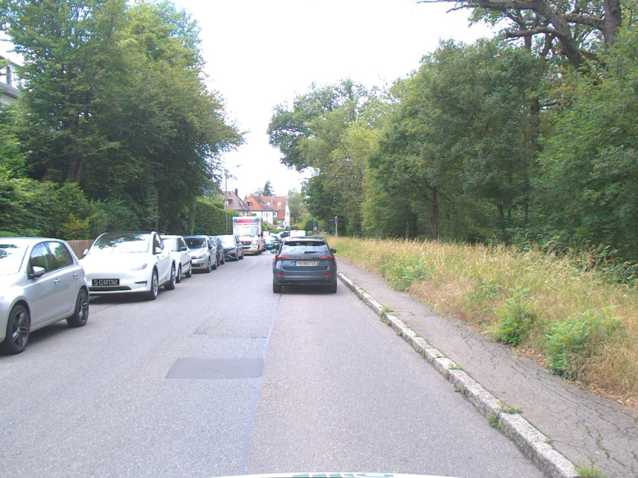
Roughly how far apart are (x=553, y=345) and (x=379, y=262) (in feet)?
55.9

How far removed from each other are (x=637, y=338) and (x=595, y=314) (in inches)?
74.9

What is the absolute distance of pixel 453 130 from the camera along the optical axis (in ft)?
77.4

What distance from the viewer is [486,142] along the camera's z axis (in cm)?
2162

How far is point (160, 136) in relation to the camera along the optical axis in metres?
25.9

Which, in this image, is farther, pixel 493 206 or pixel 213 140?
pixel 213 140

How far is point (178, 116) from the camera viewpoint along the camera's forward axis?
2841 centimetres

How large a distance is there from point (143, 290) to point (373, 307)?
5296 millimetres

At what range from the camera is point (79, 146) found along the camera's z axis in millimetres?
24424

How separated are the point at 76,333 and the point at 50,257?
121 centimetres

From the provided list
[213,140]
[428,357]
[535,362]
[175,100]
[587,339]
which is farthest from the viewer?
[213,140]

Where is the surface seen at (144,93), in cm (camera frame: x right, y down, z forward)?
(-694, -551, 2550)

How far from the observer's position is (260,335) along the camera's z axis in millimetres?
10026

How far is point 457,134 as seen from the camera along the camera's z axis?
23.1 m

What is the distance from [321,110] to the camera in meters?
73.9

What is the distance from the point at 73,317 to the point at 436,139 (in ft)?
50.9

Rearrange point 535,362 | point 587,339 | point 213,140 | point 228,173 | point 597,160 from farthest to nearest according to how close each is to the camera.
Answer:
1. point 228,173
2. point 213,140
3. point 597,160
4. point 535,362
5. point 587,339

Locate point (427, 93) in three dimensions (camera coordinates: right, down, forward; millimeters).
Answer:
(3956, -5066, 23447)

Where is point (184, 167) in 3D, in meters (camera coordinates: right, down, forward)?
(-6.52, -3.33, 31.12)

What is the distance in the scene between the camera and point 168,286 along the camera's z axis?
59.5 feet

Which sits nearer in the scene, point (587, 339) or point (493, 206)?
point (587, 339)

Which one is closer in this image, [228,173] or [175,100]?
[175,100]

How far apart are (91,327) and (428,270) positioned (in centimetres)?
836
